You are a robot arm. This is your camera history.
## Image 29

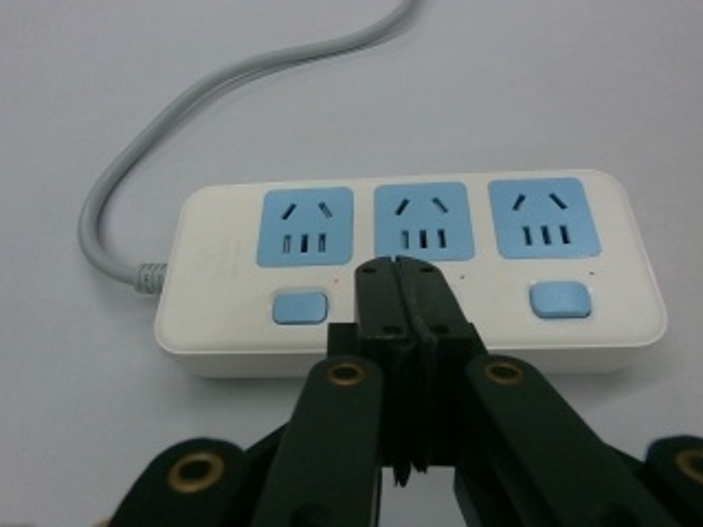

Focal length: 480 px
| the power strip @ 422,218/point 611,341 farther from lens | the power strip @ 422,218 |
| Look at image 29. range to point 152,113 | 25.8 cm |
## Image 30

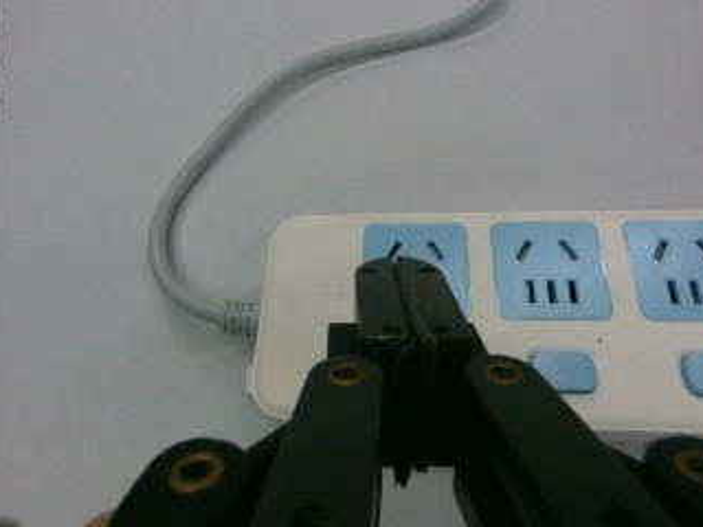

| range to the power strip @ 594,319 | 14.1 cm |
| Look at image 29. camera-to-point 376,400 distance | 6.6 cm |
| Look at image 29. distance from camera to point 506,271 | 15.8 cm |
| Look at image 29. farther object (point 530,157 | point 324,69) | point 324,69 |
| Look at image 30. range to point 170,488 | 5.3 cm |
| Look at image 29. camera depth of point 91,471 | 16.8 cm |
